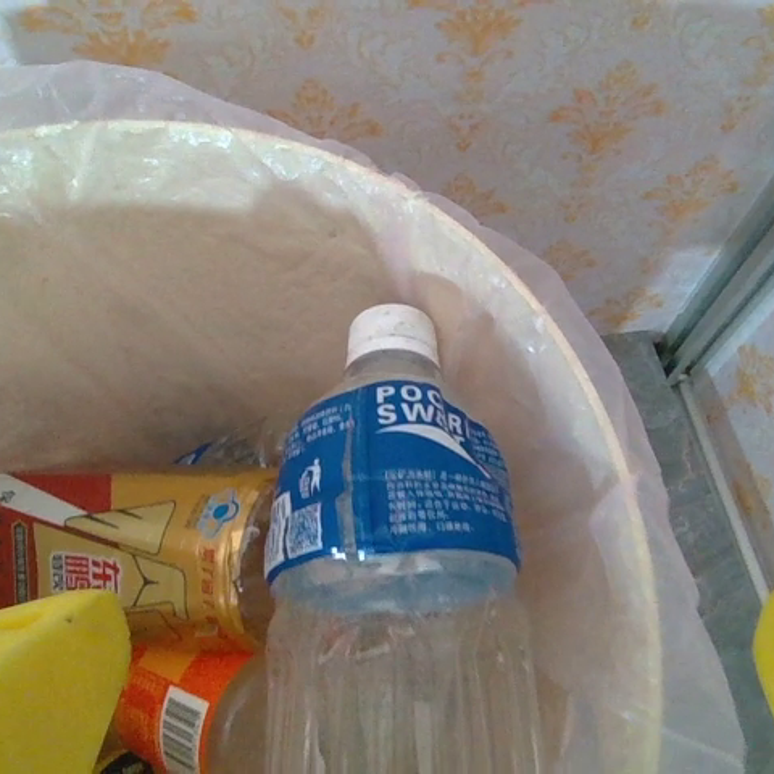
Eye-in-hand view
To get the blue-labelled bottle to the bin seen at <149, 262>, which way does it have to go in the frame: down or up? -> Up
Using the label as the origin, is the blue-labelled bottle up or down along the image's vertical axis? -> Down
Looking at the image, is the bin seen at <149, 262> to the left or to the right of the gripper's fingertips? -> Left
